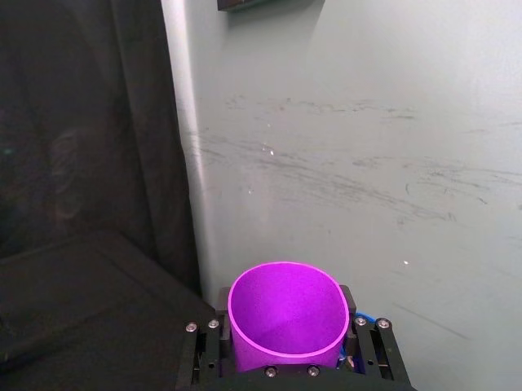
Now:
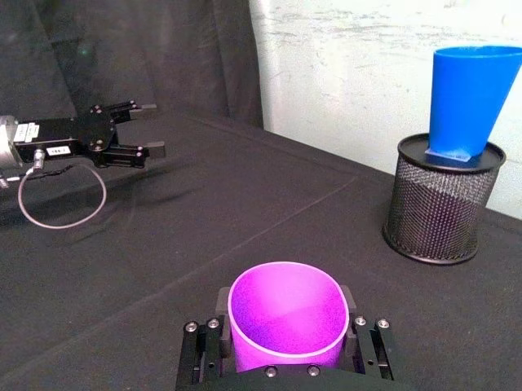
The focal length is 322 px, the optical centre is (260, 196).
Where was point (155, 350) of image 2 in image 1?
out of view
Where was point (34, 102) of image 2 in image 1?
out of view
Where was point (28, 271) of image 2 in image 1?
out of view
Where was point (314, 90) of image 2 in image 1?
[243, 211]
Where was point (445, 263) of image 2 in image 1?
out of view
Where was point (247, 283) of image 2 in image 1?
moved
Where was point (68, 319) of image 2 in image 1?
out of view
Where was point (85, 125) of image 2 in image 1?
out of view
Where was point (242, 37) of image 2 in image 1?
[169, 156]
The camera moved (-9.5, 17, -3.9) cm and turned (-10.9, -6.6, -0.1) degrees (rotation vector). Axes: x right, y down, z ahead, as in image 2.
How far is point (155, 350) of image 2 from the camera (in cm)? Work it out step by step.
In image 1: out of view, so can't triangulate
Depth ≈ 24.2 cm
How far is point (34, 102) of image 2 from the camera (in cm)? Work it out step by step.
In image 1: out of view, so can't triangulate
Depth ≈ 66.7 cm
